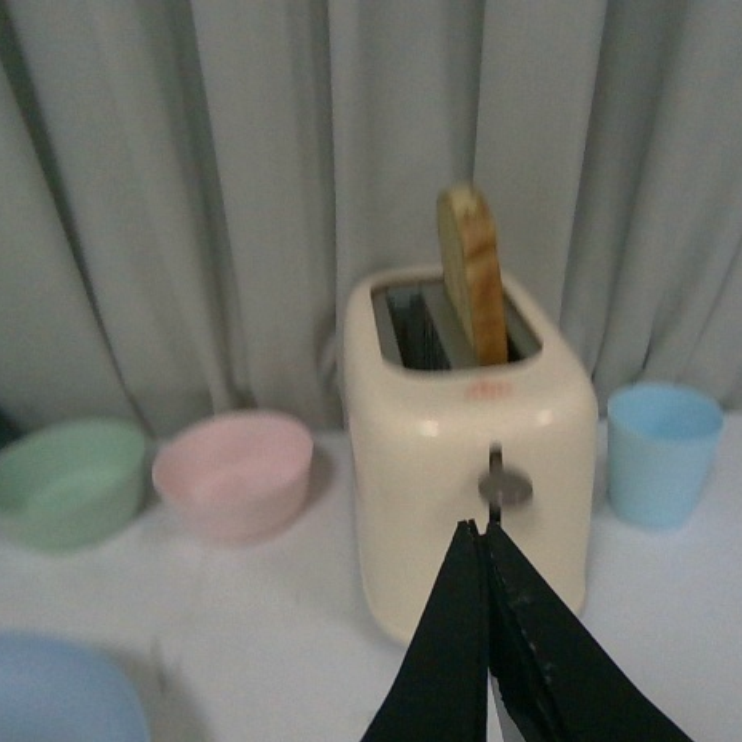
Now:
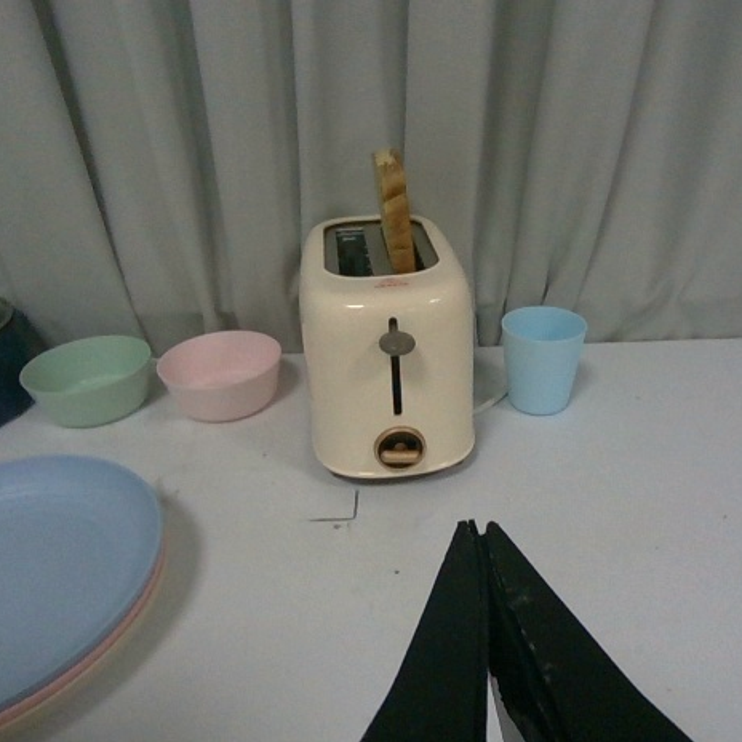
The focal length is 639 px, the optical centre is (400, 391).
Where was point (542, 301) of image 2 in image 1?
[644, 366]
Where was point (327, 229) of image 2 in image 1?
[375, 292]
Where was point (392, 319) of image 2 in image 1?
[495, 451]
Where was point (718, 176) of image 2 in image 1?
out of view
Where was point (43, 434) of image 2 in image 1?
[3, 565]
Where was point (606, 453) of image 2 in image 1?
out of view
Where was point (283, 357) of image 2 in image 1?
[315, 446]
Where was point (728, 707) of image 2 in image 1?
out of view
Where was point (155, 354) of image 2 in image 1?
[152, 438]
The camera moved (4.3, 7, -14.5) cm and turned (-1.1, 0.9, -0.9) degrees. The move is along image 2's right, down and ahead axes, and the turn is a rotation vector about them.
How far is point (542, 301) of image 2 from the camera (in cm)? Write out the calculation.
In image 1: (644, 366)
Lens distortion: small
Without the rotation = (644, 366) rotated by (1.1, -0.9, 0.9) degrees = (633, 358)
Disparity in x = 633 - 542 = 91 px
Pixels from centre = 633 - 400 = 233 px
Depth = (focal length * move right - pixels from centre * move ahead) / disparity = (639 * 4.3 - 233 * (-14.5)) / 91 = (2747.7 - (-3378.5)) / 91 = 6126.2 / 91 = 67.3 cm
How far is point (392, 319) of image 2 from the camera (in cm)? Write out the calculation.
In image 1: (495, 451)
Lens distortion: small
Without the rotation = (495, 451) rotated by (1.1, -0.9, 0.9) degrees = (484, 440)
Disparity in y = 440 - 319 = 121 px
Pixels from centre = 440 - 391 = 49 px
Depth = (focal length * move down - pixels from centre * move ahead) / disparity = (639 * 7 - 49 * (-14.5)) / 121 = (4473 - (-710.5)) / 121 = 5183.5 / 121 = 42.8 cm
